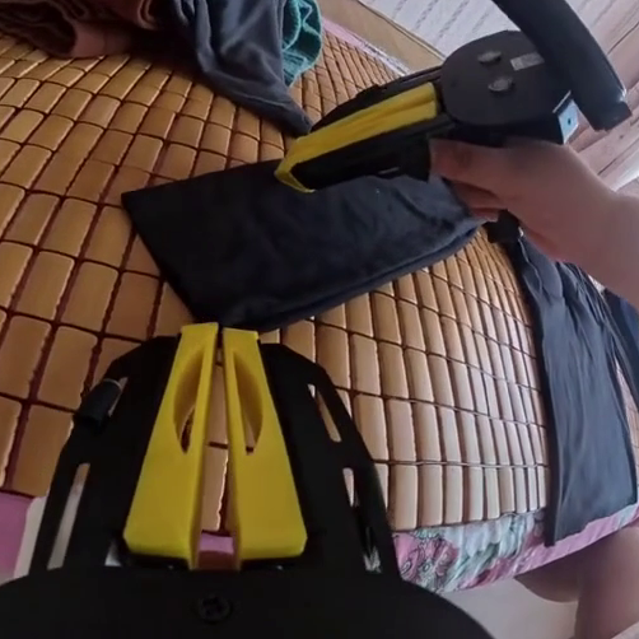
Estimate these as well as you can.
nearest pick (pixel (224, 222), pixel (190, 625)) = Pixel (190, 625)
relative depth pixel (522, 250) wrt pixel (251, 74) = 6.8 in
nearer item, pixel (65, 588) vs pixel (279, 318) = Pixel (65, 588)
pixel (317, 620) distance to camera = 1.8 in
